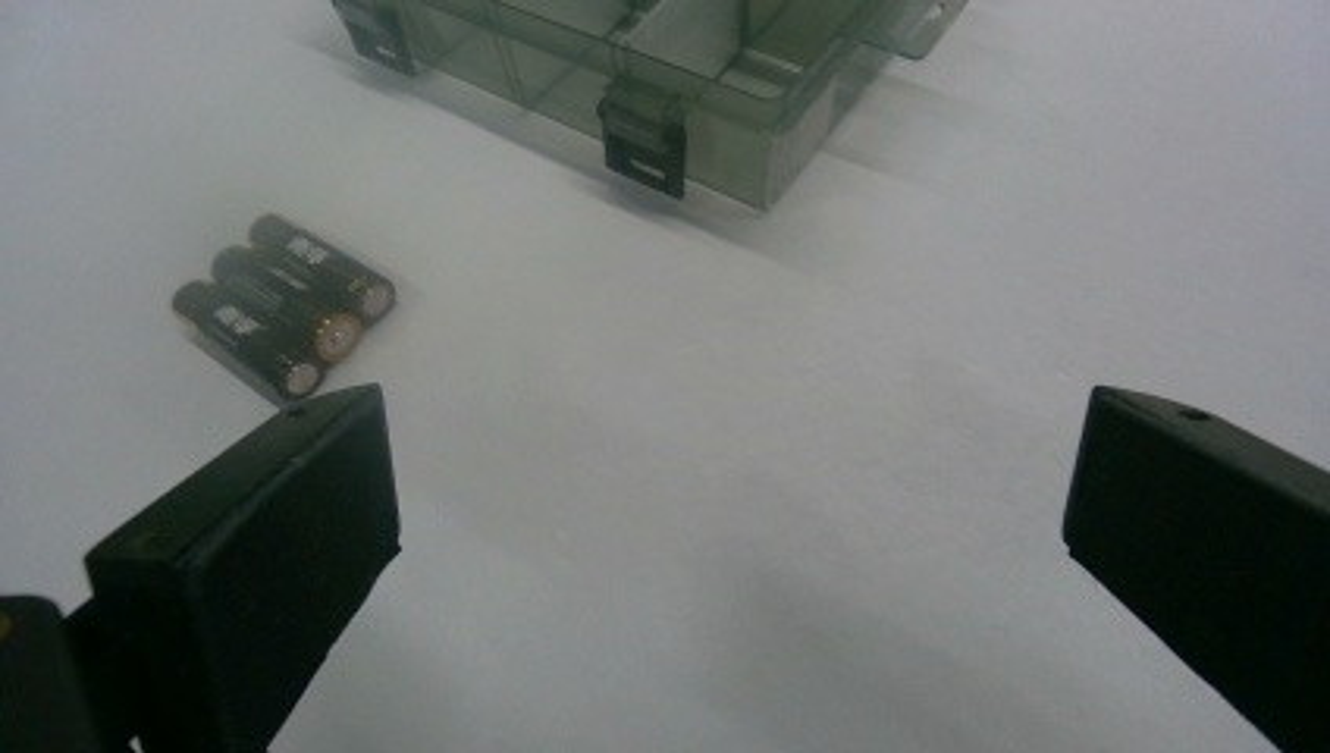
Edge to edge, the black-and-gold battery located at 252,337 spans 1.4 cm.
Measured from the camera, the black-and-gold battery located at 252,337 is 18.2 cm away.
